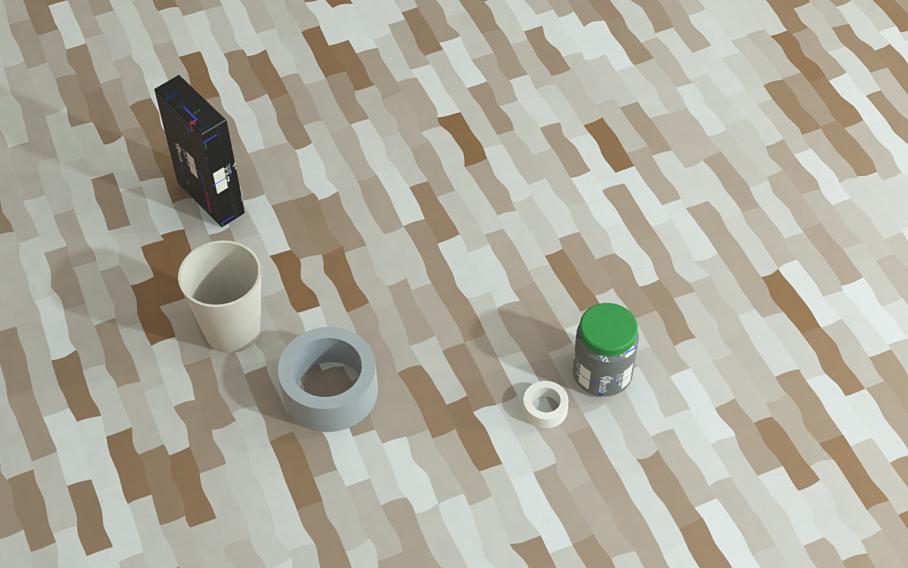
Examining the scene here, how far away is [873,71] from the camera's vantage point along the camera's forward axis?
74.31 inches

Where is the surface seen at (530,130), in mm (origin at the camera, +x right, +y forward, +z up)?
(97, 1831, 194)

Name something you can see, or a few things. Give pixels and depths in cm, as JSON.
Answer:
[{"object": "cup", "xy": [221, 285], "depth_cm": 163.6}]

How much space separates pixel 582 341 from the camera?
153.8 centimetres

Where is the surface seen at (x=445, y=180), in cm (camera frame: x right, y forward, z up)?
(-1.0, 178.2, 12.7)

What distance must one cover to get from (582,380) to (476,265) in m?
0.21

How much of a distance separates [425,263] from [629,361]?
29.2cm

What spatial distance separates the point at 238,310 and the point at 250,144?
1.094 ft

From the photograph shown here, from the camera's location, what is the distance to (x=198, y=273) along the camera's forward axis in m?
1.60

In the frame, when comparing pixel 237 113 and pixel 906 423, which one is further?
pixel 237 113

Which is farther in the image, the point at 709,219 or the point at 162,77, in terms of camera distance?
the point at 162,77

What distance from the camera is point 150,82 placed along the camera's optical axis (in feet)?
6.18

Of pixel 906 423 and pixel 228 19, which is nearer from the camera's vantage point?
pixel 906 423

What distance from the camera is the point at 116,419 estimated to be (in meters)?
1.58

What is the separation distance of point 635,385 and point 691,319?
0.11 m

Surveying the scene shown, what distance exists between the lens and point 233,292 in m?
1.65

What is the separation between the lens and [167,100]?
1.64m

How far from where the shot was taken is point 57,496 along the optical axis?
1528 mm
